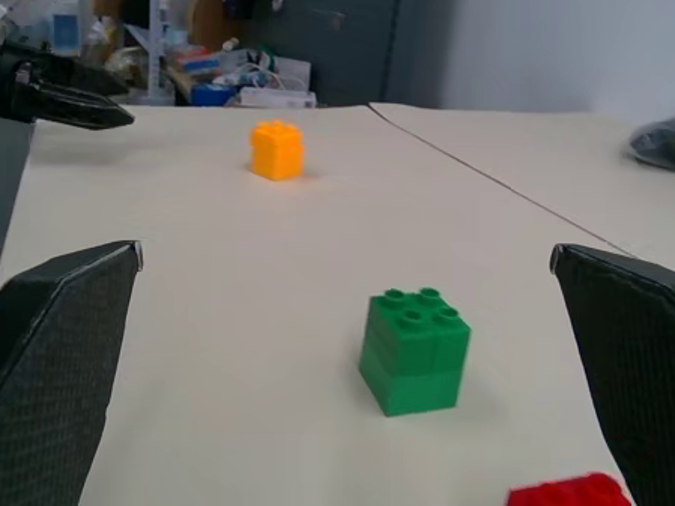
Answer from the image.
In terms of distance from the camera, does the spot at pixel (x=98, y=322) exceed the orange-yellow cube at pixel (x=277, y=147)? no
